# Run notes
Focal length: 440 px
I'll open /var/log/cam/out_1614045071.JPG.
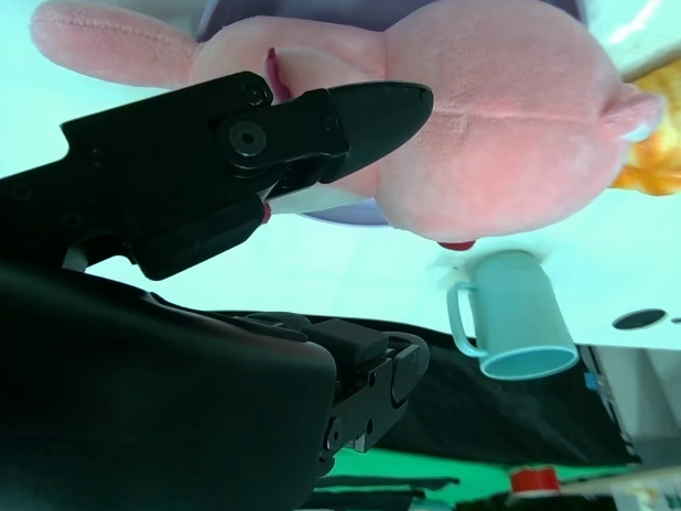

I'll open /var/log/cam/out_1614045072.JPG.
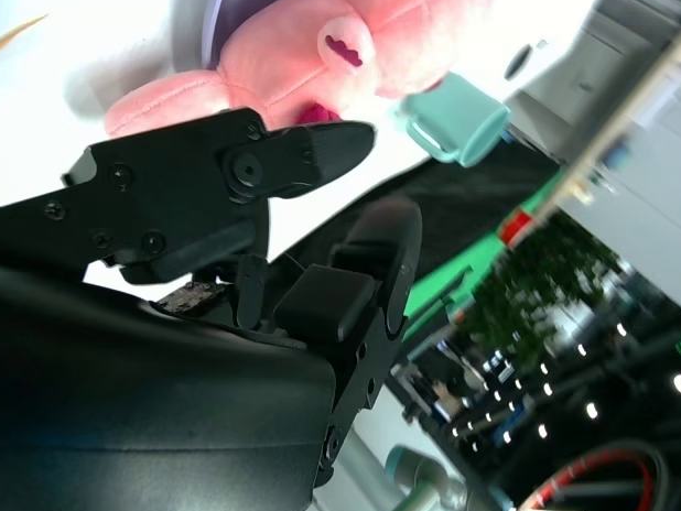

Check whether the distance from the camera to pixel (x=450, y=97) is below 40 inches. yes
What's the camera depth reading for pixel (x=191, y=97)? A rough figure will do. approximately 9 inches
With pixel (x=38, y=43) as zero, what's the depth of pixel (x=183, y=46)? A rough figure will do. approximately 2 inches
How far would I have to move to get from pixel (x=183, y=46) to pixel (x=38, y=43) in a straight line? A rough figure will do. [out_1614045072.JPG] approximately 3 inches
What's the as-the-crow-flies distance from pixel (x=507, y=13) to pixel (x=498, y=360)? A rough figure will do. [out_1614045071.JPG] approximately 11 inches
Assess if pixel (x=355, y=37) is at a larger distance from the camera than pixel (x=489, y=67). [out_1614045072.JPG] no
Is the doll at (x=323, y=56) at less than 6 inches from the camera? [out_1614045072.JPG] no
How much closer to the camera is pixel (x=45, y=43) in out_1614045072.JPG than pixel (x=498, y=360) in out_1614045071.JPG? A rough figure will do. 7 inches
